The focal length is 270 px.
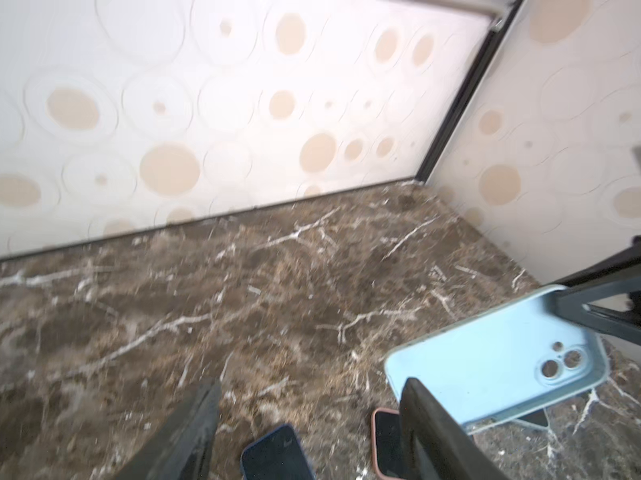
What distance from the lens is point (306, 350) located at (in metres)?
0.428

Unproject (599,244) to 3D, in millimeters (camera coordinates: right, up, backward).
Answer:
(614, -9, -624)

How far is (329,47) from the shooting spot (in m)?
0.513

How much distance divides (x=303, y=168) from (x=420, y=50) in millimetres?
362

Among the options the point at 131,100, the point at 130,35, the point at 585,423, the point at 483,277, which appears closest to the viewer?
the point at 130,35

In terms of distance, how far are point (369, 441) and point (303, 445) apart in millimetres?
90

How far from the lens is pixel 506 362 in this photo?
217 millimetres

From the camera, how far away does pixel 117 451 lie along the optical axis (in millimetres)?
301

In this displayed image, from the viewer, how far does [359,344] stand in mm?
457

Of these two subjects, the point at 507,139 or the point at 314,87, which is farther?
the point at 507,139

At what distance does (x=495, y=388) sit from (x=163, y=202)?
0.589 metres

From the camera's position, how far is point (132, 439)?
310mm

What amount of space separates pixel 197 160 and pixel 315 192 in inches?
12.74

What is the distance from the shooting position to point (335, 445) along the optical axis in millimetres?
354

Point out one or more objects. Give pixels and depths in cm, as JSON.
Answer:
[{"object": "case", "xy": [489, 365], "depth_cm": 21.8}]

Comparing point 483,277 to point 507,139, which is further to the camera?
point 507,139

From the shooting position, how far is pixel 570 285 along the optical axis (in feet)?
0.681

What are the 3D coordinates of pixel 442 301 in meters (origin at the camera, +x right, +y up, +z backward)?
(0.245, -0.117, -0.558)
